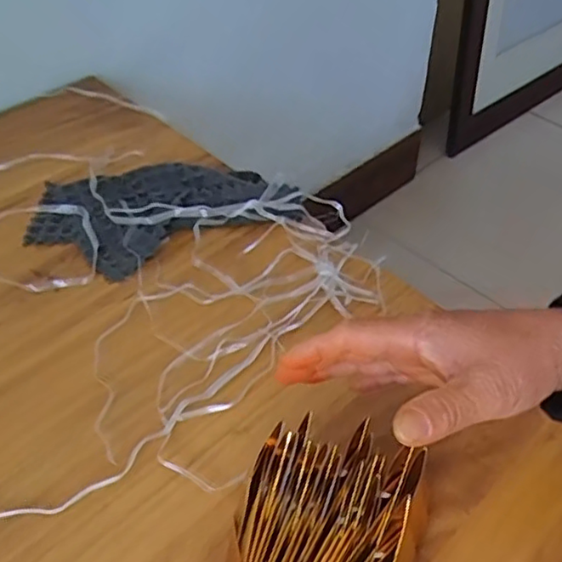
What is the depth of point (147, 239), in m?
0.518
